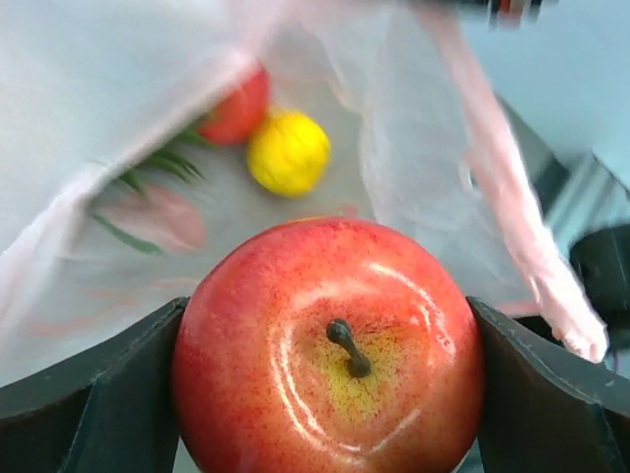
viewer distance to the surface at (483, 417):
12.5 centimetres.
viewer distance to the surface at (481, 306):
13.4 centimetres.
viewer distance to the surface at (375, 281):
10.7 centimetres.
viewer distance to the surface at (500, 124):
19.7 centimetres.
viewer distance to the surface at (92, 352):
10.2 centimetres.
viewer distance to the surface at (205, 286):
11.4 centimetres.
